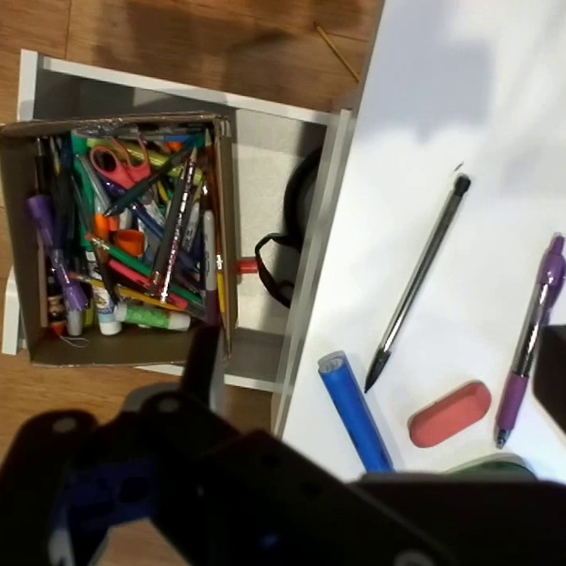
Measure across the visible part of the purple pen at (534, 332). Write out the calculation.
True size ≈ 14.3 cm
Edges: (501, 447), (562, 237)
Size in pixels = √((562 − 501)² + (447 − 237)²) = 219 px
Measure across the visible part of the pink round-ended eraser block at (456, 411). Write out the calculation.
True size ≈ 5.9 cm
Edges: (410, 438), (489, 392)
Size in pixels = √((489 − 410)² + (438 − 392)²) = 91 px
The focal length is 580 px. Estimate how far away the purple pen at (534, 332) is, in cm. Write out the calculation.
Depth = focal length × true size / size in pixels = 580 × 14.3 / 219 = 37.9 cm
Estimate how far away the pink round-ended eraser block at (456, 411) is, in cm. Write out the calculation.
Depth = focal length × true size / size in pixels = 580 × 5.9 / 91 = 37.6 cm
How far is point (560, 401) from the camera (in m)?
0.15
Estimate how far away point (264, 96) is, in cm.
105.4
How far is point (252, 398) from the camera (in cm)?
122.7
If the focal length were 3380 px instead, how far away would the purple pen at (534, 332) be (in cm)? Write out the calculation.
Depth = focal length × true size / size in pixels = 3380 × 14.3 / 219 = 220.7 cm
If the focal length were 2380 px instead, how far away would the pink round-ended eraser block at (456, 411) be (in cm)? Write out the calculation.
Depth = focal length × true size / size in pixels = 2380 × 5.9 / 91 = 154.3 cm
